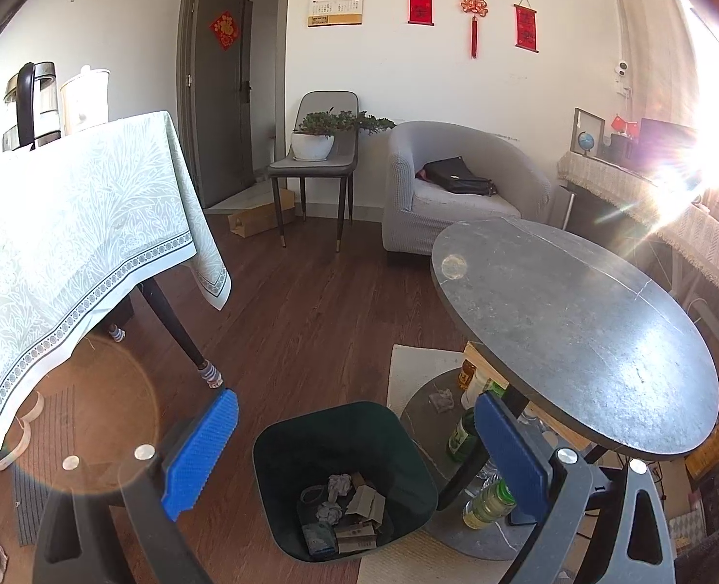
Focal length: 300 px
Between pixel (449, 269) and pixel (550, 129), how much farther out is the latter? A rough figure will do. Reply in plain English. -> The difference in camera distance, pixel (550, 129) minus pixel (449, 269), is 1.0 meters.
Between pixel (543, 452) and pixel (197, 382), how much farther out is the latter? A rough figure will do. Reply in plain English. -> The difference in camera distance, pixel (197, 382) minus pixel (543, 452), is 0.7 meters.
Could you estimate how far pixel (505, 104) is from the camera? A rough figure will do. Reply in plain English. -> The camera sees pixel (505, 104) at a depth of 1.3 meters.
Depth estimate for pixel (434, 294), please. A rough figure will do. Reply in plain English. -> The estimated depth of pixel (434, 294) from the camera is 1.2 meters.
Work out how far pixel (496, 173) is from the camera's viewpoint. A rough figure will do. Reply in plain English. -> The camera is separated from pixel (496, 173) by 1.3 meters.
